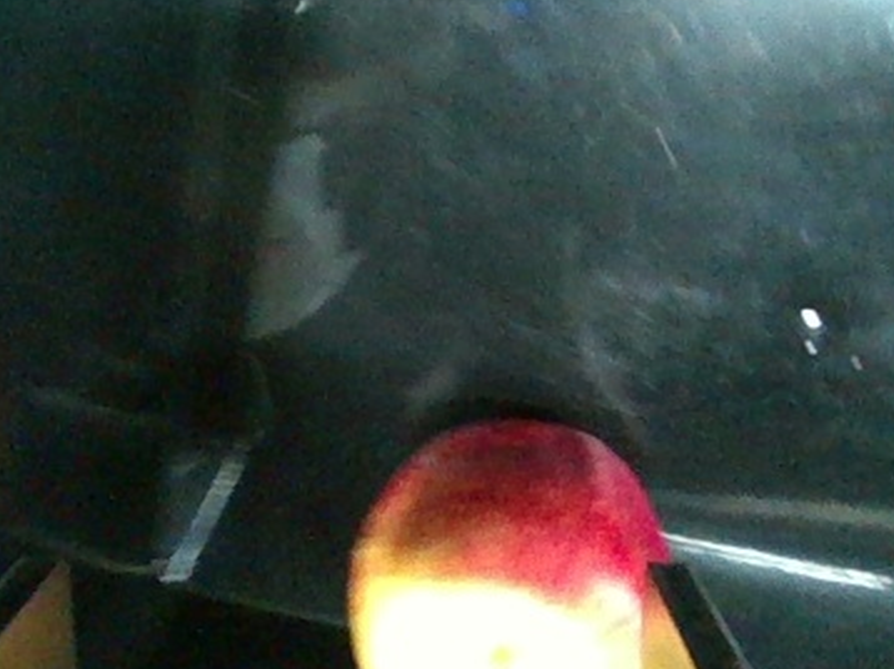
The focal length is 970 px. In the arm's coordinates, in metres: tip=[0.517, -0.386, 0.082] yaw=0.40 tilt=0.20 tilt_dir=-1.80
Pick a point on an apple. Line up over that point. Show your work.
Apple: at (505, 550)
Spot straight below the gripper: (389, 506)
Offset right in the picture ≈ 0.024 m
Offset up in the picture ≈ 0.001 m
Picture right, in the arm's axes = (cos(yaw), sin(yaw)) = (cos(0.40), sin(0.40)) = (0.921, 0.389)
Picture up, in the arm's axes = (-sin(yaw), cos(yaw)) = (-0.389, 0.921)
Move = offset right × picture right + offset up × picture up = 0.024 × (0.921, 0.389) + 0.001 × (-0.389, 0.921) = (0.022, 0.010) m
Target = tip + move = (0.517, -0.386) + (0.022, 0.010) = (0.539, -0.376) m
Distance to move = √(0.022² + 0.010²) = 0.024 m
Lined up before moving (within 0.02 m)? 0.024 ≥ 0.02, so no
